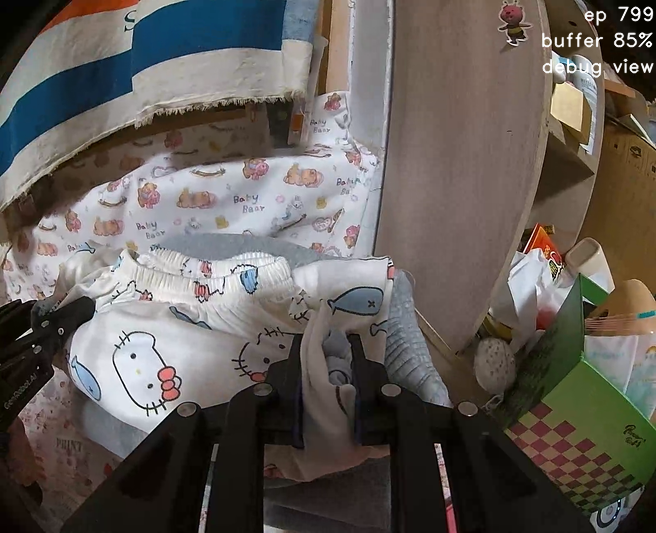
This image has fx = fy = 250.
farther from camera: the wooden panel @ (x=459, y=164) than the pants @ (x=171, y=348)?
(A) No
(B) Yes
B

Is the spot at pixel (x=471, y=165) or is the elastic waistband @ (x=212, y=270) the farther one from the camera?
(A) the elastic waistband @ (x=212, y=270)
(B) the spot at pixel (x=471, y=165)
B

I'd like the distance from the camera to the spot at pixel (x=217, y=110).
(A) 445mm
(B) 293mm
B

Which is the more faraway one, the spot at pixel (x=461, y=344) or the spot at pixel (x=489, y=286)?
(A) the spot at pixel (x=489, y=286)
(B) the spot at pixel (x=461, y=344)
B

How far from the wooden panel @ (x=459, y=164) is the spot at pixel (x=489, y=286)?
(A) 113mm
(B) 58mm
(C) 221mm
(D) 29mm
A

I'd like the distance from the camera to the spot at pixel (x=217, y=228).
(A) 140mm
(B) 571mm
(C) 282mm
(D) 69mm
C

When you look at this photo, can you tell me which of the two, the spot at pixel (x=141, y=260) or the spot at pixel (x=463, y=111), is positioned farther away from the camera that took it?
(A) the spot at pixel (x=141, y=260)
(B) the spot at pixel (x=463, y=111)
B

